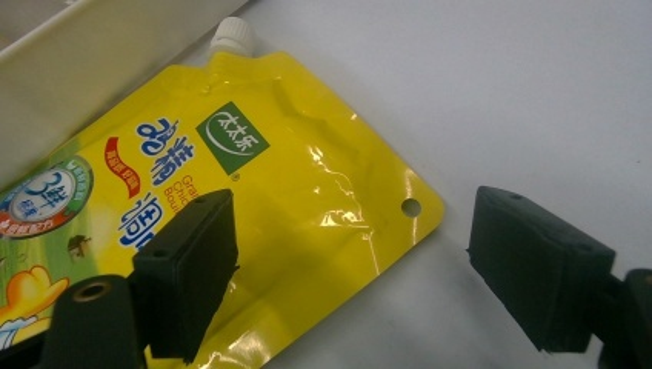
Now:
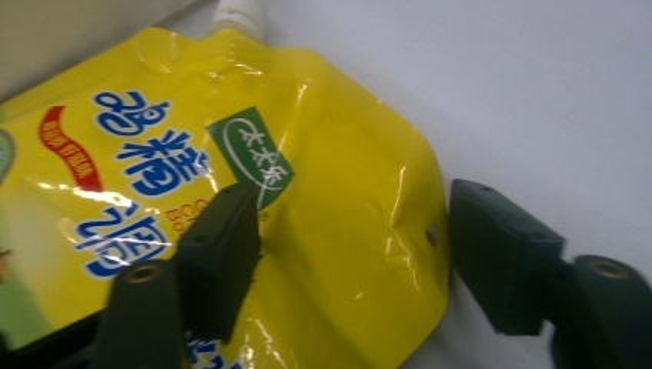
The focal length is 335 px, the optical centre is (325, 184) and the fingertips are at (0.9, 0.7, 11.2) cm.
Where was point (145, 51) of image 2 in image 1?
[167, 84]
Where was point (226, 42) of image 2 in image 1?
[217, 62]
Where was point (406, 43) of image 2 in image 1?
[375, 42]
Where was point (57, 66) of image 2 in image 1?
[109, 101]
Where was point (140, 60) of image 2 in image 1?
[164, 92]
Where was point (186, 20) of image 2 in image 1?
[199, 50]
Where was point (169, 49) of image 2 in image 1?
[183, 79]
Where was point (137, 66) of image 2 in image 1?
[162, 97]
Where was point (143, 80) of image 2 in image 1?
[166, 107]
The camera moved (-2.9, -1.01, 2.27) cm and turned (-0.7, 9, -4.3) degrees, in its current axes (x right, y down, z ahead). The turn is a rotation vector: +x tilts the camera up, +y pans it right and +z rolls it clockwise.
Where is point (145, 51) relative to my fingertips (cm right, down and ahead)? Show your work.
Match in image 1: (167, 84)
Lens distortion: small
With the camera's turn undone = (167, 84) rotated by (0.7, -9, 4.3) degrees = (105, 55)
Parallax in x = 105 - 145 = -40 px
Pixels from centre = 105 - 325 = -220 px
Depth = (focal length · move right - pixels from centre · move ahead) / parallax = (335 · (-2.9) - (-220) · 2.27) / (-40) = (-971.5 - (-499.4)) / (-40) = -472.1 / (-40) = 11.8 cm
Right of the camera = (x - centre x) · depth / focal length = (145 - 325) · 11.8 / 335 = -6.3 cm
Down from the camera = (y - centre y) · depth / focal length = (51 - 184) · 11.8 / 335 = -4.7 cm
From the fingertips = (right, down, depth) - fingertips = (-6.3, -4.7, 11.8) - (0.9, 0.7, 11.2) = (-7.2, -5.4, 0.6) cm
Between the fingers? no
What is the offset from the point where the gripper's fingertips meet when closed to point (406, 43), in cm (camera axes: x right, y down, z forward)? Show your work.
Match in image 1: (375, 42)
Lens distortion: small
With the camera's turn undone = (375, 42) rotated by (0.7, -9, 4.3) degrees = (333, 41)
Parallax in x = 333 - 406 = -73 px
Pixels from centre = 333 - 325 = 8 px
Depth = (focal length · move right - pixels from centre · move ahead) / parallax = (335 · (-2.9) - 8 · 2.27) / (-73) = (-971.5 - 18.16) / (-73) = -989.66 / (-73) = 13.6 cm
Right of the camera = (x - centre x) · depth / focal length = (406 - 325) · 13.6 / 335 = 3.3 cm
Down from the camera = (y - centre y) · depth / focal length = (43 - 184) · 13.6 / 335 = -5.7 cm
From the fingertips = (right, down, depth) - fingertips = (3.3, -5.7, 13.6) - (0.9, 0.7, 11.2) = (2.4, -6.4, 2.4) cm
Between the fingers? no
